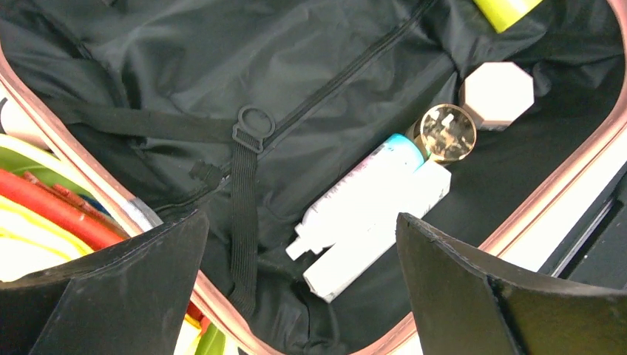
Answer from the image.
Q1. Suppose the white spray bottle at [355, 195] is moved to where the hexagonal jar at [499, 93] now sits. Which way does it go in the image, right or left?
A1. right

Q2. In a top-to-bottom list of what's in the photo, would the white spray bottle at [355, 195] be placed after the gold-lidded jar at [446, 133]?
A2. yes

Q3. To centre the gold-lidded jar at [446, 133], which direction would be productive to pan, right or left?
A3. right

Q4. Which would survive longer if the image were gradually cropped from the left: the white spray bottle at [355, 195] or the hexagonal jar at [499, 93]?
A4. the hexagonal jar

Q5. If the camera pans steadily, which direction, left or right, makes the gold-lidded jar at [446, 133] drop out of view soonest?
A5. left

Q6. In a y-up frame laid over the photo, is the y component of the offset vector from the hexagonal jar at [499, 93] toward the white spray bottle at [355, 195] positive or negative?
A6. negative

